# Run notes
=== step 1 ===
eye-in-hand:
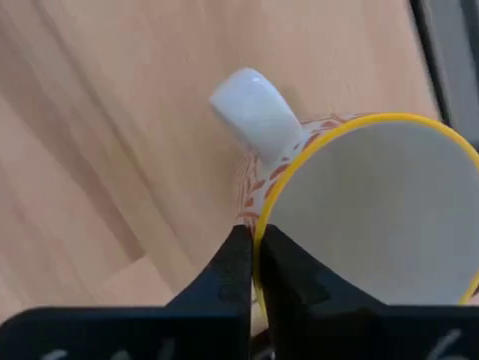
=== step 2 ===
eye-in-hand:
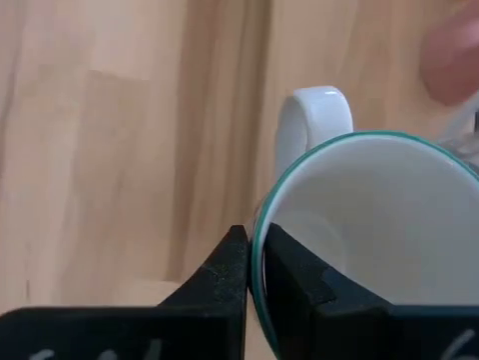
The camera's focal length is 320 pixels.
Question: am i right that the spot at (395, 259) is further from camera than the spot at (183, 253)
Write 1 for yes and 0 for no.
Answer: 0

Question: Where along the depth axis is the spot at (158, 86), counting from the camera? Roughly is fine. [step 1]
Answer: It's roughly 18 cm from the lens.

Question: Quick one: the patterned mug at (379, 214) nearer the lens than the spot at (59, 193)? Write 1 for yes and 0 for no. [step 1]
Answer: 1

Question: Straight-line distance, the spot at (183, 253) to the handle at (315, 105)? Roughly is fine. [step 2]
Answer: Roughly 18 cm in a straight line.

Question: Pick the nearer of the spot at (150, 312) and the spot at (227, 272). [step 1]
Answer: The spot at (150, 312) is closer.

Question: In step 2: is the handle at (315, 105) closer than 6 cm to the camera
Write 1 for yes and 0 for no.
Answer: 0

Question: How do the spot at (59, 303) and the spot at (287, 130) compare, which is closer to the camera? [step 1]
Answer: The spot at (287, 130) is nearer the lens.

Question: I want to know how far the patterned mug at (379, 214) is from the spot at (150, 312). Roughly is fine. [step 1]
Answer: My estimate is 12 cm.

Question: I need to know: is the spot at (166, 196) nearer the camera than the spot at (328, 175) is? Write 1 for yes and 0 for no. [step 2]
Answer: 0

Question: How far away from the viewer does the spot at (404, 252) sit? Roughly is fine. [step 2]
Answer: Depth: 12 cm.

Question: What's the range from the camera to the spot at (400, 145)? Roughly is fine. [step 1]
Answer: Depth: 12 cm.

